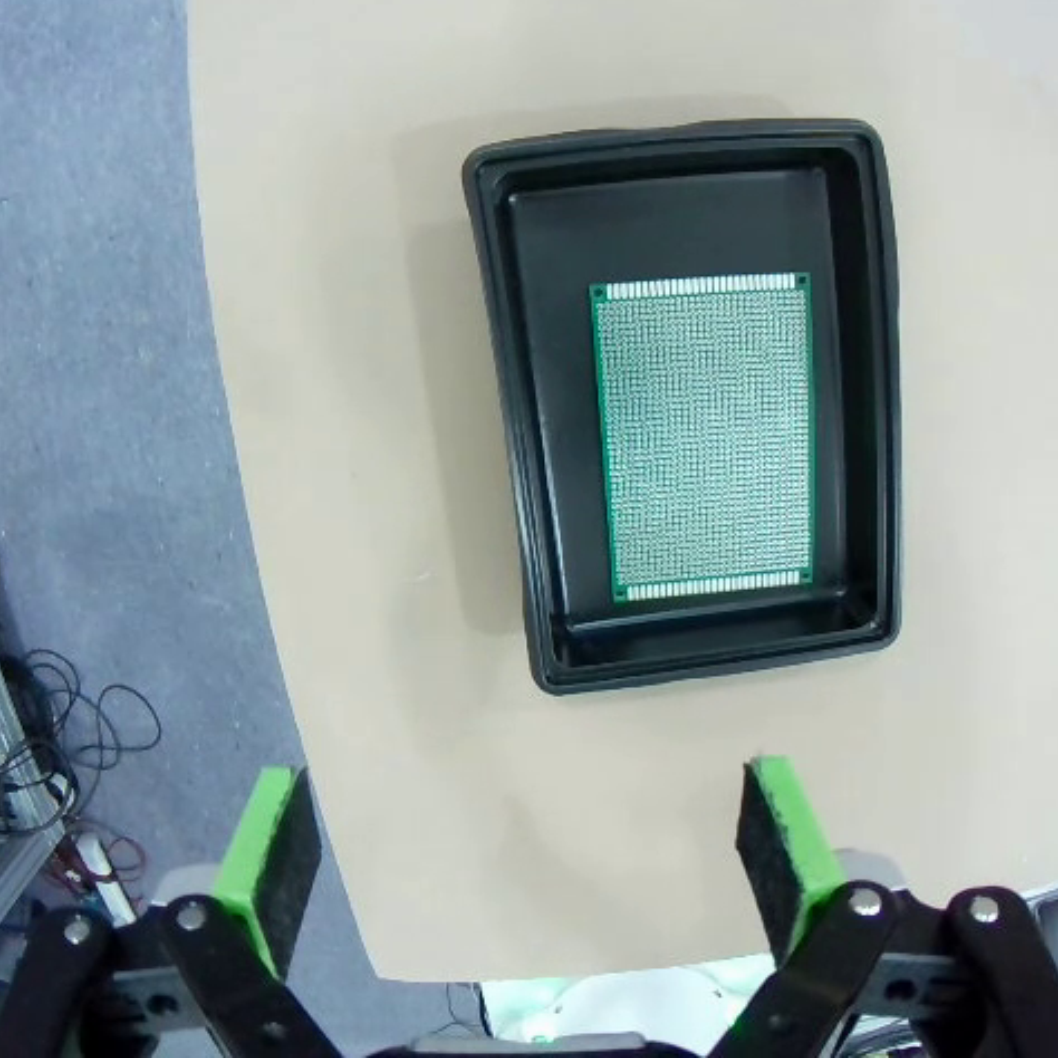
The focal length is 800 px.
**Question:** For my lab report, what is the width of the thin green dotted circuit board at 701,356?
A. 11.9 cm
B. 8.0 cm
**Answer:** B

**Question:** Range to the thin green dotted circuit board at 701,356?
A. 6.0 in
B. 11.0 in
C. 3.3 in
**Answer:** B

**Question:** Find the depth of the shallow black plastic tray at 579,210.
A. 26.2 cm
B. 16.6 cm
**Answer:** A

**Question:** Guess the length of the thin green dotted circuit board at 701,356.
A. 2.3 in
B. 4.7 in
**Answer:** B

